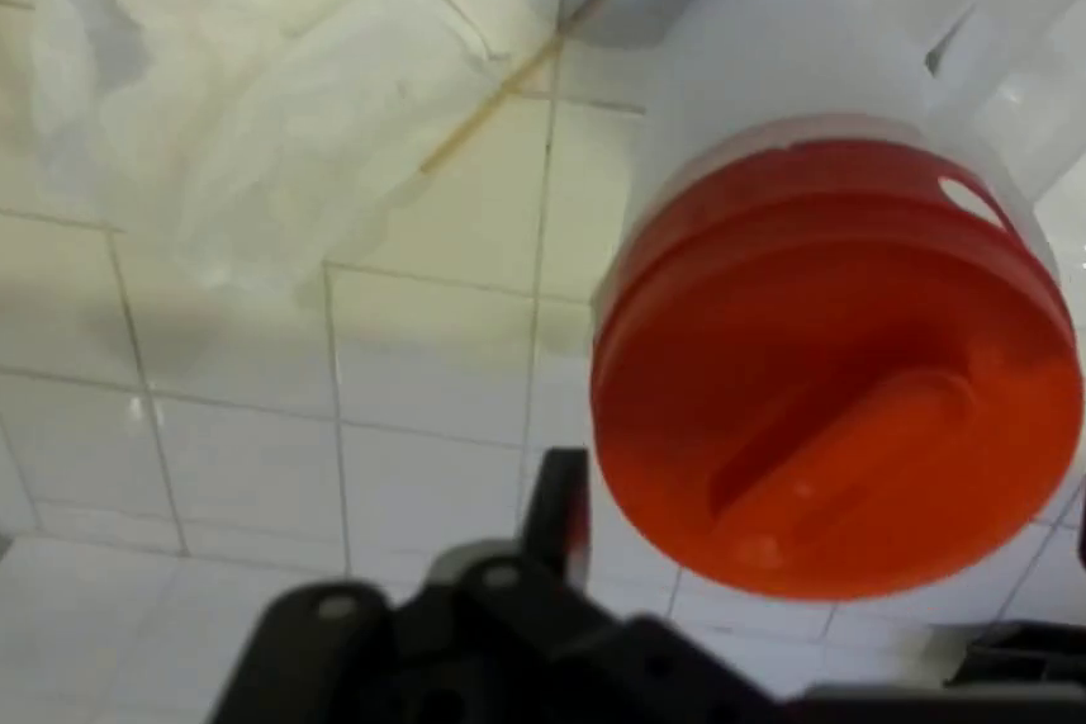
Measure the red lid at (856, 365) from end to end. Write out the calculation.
Real size ≈ 11.0 cm
Edge pixels: (594, 411), (1071, 329)
Size in pixels = √((1071 - 594)² + (411 - 329)²) = 484 px
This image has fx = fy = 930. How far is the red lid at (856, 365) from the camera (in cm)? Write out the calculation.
Distance = focal length · real size / size in pixels = 930 · 11.0 / 484 = 21.1 cm
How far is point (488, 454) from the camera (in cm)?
58.4
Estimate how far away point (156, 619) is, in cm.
61.2
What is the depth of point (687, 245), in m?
0.21
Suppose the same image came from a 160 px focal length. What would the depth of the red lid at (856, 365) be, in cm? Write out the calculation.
Distance = focal length · real size / size in pixels = 160 · 11.0 / 484 = 3.6 cm
